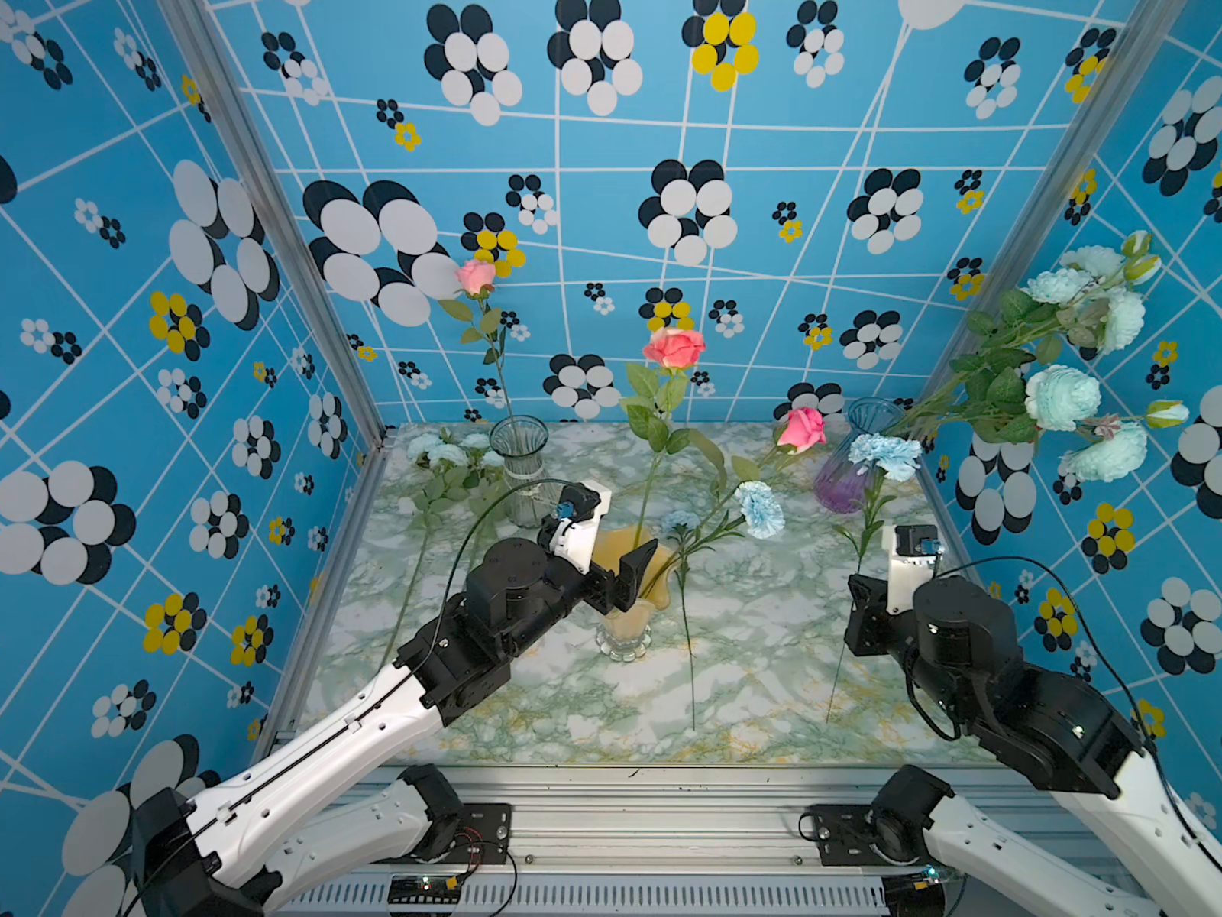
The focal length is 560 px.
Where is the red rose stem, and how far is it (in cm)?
(669, 351), 73.7 cm
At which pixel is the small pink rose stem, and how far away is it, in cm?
(801, 431), 63.0 cm
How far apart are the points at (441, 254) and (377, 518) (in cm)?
50.5
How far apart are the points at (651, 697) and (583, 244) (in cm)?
74.4
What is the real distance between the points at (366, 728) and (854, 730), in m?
0.701
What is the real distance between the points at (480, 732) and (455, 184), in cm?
84.2
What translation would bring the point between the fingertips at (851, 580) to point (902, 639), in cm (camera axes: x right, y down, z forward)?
-0.5, 3.6, -12.7
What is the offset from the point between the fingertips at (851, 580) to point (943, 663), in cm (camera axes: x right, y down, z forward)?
-0.7, 3.6, -20.0
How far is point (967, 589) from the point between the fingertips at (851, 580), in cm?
20.4
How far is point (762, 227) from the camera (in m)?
0.929
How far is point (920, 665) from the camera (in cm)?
52.7
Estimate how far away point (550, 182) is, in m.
0.874
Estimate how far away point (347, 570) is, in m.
1.037
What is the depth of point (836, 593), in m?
0.982
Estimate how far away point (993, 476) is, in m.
1.021
